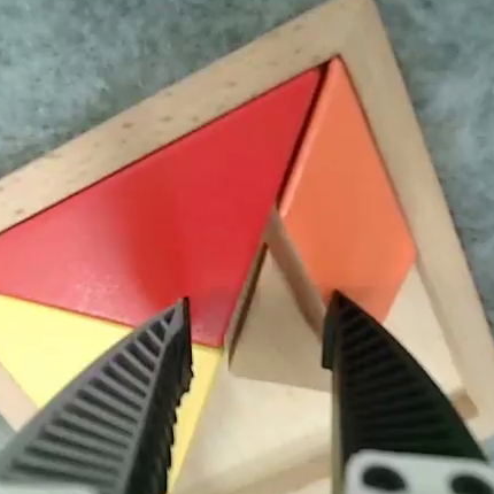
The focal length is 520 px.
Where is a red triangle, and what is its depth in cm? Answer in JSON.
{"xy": [163, 231], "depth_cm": 11.9}
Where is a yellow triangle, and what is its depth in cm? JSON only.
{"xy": [44, 344], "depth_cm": 12.8}
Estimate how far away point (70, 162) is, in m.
0.113
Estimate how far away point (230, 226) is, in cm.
11.9
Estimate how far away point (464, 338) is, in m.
0.136
